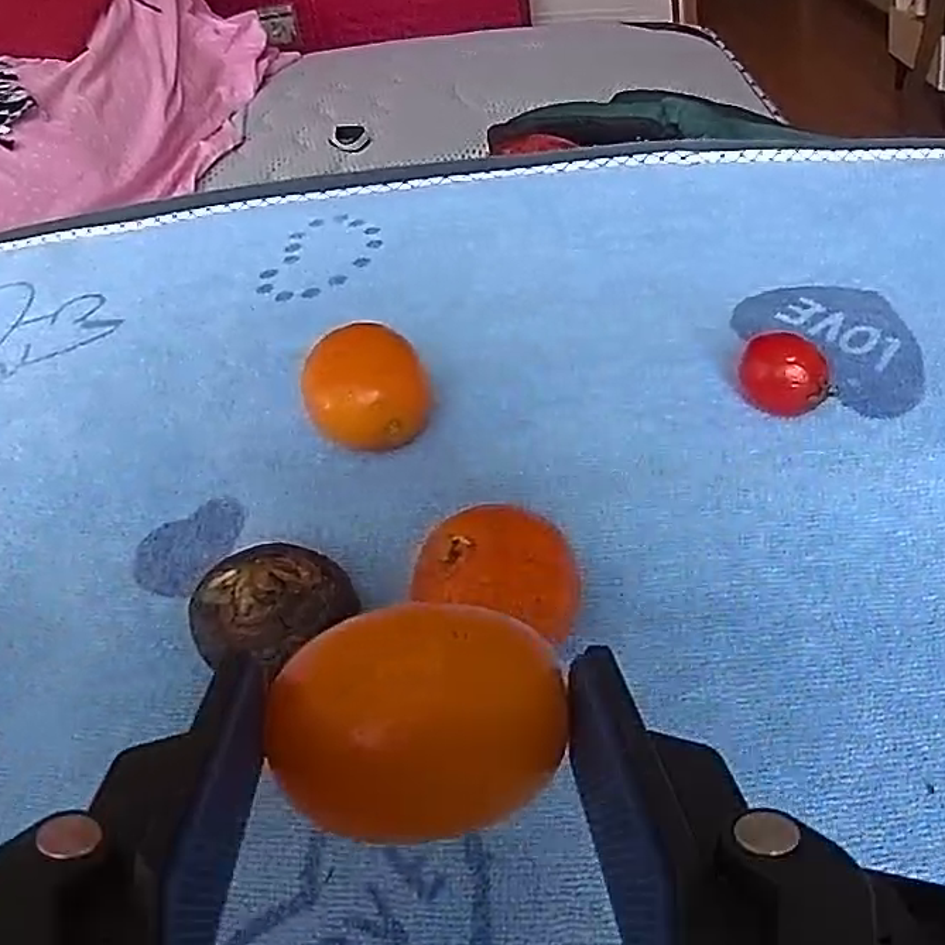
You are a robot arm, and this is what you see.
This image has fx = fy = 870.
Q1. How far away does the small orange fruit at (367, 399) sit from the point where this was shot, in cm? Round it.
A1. 24 centimeters

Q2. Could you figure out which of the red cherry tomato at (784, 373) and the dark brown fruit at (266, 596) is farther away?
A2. The red cherry tomato

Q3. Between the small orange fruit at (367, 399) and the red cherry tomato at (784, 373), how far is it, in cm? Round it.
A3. 12 centimeters

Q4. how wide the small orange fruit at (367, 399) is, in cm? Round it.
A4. 4 centimeters

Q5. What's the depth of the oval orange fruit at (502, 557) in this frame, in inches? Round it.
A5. 7 inches

